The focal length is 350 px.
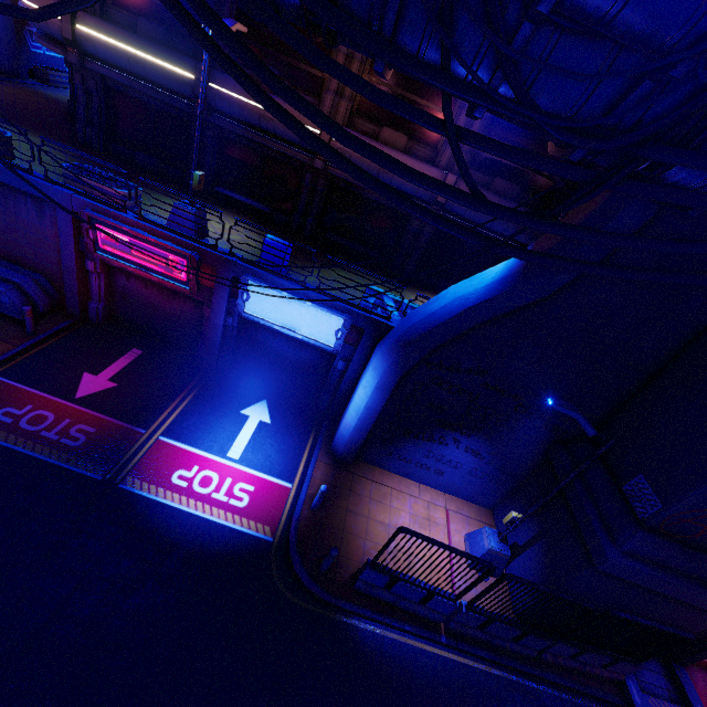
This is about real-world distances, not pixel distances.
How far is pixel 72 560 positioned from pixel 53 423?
13.5ft

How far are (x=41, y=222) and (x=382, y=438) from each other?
44.3ft

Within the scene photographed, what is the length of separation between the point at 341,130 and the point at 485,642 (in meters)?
12.0

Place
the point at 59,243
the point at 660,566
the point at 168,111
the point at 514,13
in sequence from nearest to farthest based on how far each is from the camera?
the point at 514,13 → the point at 660,566 → the point at 59,243 → the point at 168,111

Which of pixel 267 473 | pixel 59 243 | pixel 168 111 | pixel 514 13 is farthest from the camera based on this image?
pixel 168 111

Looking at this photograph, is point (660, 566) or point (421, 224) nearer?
point (660, 566)

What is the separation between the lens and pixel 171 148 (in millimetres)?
15812

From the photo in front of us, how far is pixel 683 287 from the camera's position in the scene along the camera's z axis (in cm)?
815

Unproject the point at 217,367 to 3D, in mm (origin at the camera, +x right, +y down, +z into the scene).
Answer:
(-5349, 541, 13859)

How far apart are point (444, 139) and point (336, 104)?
175 inches

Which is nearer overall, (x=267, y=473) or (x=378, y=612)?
(x=378, y=612)

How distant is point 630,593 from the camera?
8.81 meters

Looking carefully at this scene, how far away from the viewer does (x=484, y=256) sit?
16.2 meters

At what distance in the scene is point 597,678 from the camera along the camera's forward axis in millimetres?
9609

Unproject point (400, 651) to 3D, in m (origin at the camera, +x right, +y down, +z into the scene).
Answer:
(1.15, 7.30, 8.66)

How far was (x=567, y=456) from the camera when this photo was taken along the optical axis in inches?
408

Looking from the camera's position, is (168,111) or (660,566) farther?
(168,111)

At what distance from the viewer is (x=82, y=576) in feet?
25.2

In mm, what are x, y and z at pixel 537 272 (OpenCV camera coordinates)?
(4280, -1890, 8227)

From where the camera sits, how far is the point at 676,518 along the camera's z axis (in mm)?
7867

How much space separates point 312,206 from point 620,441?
14182mm

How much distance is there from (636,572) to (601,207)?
8115 mm

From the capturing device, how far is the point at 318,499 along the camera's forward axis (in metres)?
10.2
